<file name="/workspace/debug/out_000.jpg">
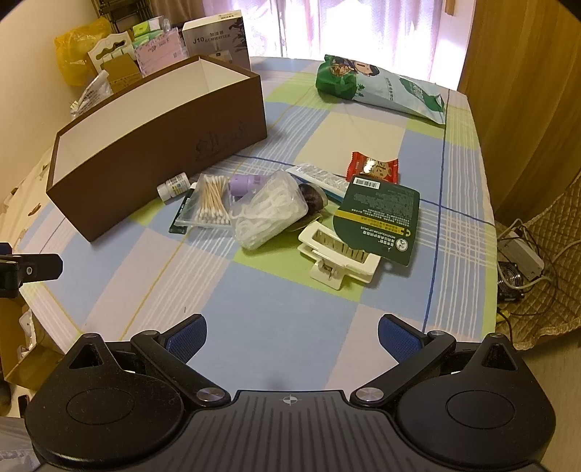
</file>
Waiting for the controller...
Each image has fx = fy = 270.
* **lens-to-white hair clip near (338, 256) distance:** 0.27 metres
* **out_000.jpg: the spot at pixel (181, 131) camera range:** 0.33 metres
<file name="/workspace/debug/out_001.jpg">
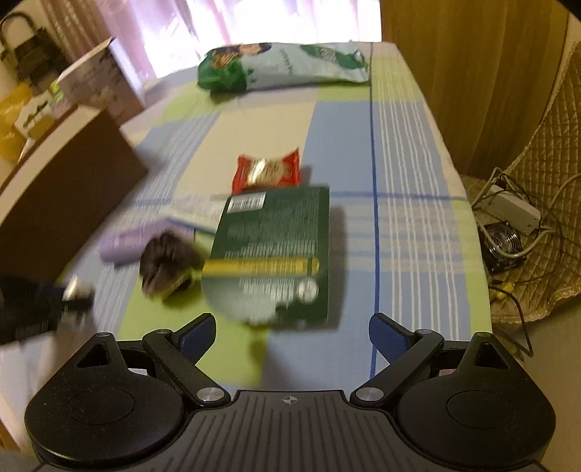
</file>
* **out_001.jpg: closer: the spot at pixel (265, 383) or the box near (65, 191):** The spot at pixel (265, 383)
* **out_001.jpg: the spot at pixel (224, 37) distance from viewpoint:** 1.10 metres
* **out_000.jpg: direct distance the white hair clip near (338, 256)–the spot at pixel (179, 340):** 0.20 metres
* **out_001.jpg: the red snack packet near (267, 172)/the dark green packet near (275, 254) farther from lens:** The red snack packet
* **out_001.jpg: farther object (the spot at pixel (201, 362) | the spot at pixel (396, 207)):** The spot at pixel (396, 207)
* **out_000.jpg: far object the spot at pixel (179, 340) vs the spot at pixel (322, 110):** The spot at pixel (322, 110)
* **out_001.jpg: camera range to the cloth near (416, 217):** 0.22 metres
